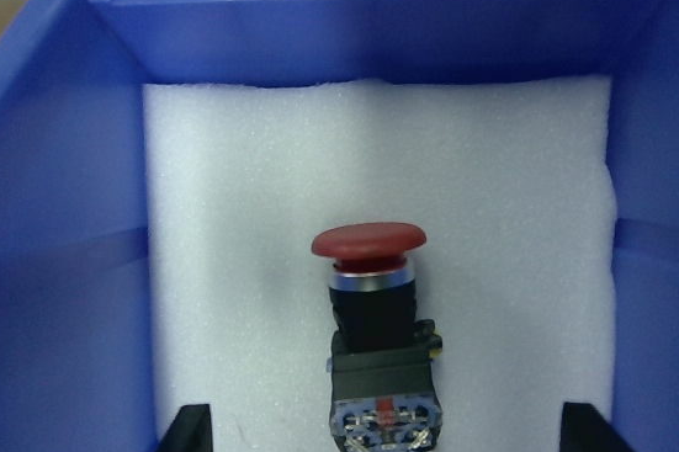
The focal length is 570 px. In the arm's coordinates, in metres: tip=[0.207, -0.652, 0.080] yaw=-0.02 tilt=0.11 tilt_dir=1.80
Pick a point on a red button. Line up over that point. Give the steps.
Red button: at (375, 343)
Going straight down, the gripper lands at: (388, 386)
Offset right in the image ≈ -0.003 m
Offset up in the image ≈ 0.014 m
Image right, in the arm's axes = (cos(yaw), sin(yaw)) = (cos(-0.02), sin(-0.02)) = (1.000, -0.020)
Image up, in the arm's axes = (-sin(yaw), cos(yaw)) = (0.020, 1.000)
Move = offset right × image right + offset up × image up = -0.003 × (1.000, -0.020) + 0.014 × (0.020, 1.000) = (-0.003, 0.014) m
Goal = tip + move = (0.207, -0.652) + (-0.003, 0.014) = (0.204, -0.638) m
Length of the move = √((-0.003)² + 0.014²) = 0.014 m
Lined up before moving (within 0.02 m)? 0.014 < 0.02, so yes
